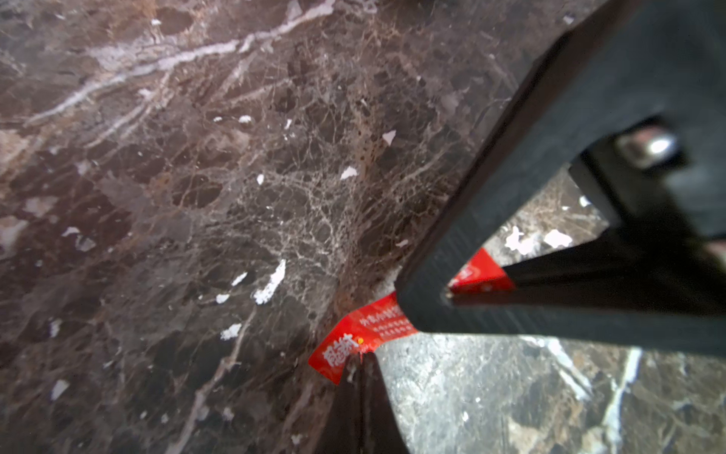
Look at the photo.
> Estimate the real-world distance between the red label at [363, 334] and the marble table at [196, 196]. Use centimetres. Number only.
8.9
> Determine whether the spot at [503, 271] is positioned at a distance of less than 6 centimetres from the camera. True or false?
false
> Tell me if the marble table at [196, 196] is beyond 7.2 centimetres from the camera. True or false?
true
